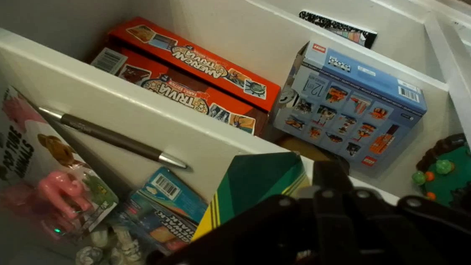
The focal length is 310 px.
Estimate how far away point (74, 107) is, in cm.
25.9
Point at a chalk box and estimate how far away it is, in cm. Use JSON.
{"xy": [167, 210], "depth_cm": 27.8}
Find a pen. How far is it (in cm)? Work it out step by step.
Position in the image: (112, 136)
Endpoints: (38, 108), (192, 169)
Span in the image = √((192 - 38)² + (169 - 108)²) = 166 px
True span ≈ 14.0 cm
Distance from the camera = focal length · true span / span in the image = 310 · 14.0 / 166 = 26.1 cm
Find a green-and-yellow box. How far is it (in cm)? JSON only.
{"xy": [256, 185], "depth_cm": 21.6}
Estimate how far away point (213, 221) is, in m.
0.202
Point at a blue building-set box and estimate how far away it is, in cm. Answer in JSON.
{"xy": [347, 109], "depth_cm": 45.1}
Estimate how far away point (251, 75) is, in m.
0.508
